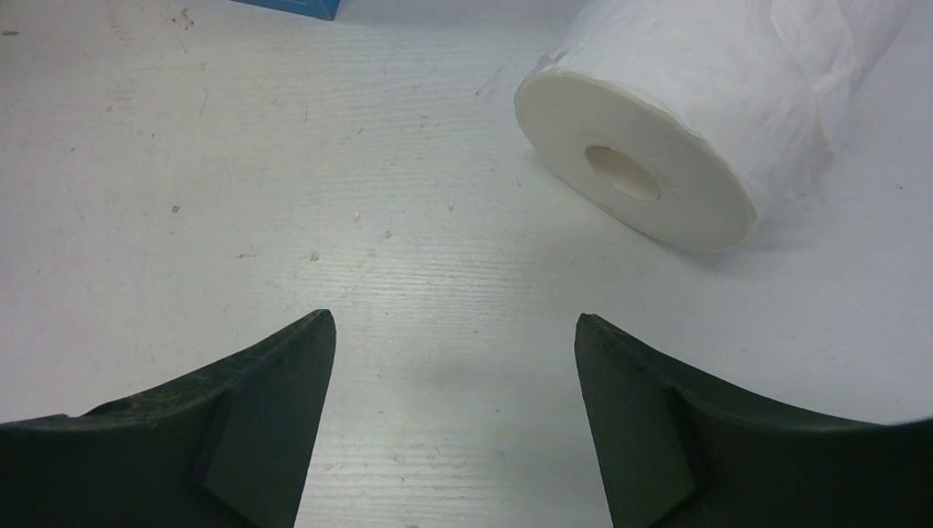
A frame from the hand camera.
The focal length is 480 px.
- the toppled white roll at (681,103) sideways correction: 70 mm right
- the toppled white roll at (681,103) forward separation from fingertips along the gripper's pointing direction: 50 mm
